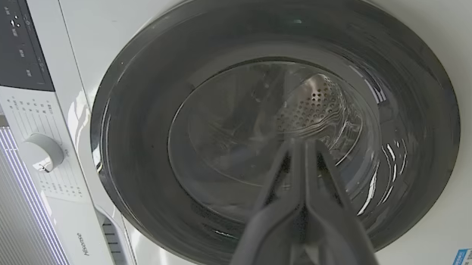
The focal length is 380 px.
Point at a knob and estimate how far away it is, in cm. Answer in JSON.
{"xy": [42, 152], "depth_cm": 48.9}
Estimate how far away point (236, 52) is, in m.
0.411
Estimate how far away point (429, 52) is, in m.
0.408
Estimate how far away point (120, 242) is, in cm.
58.4
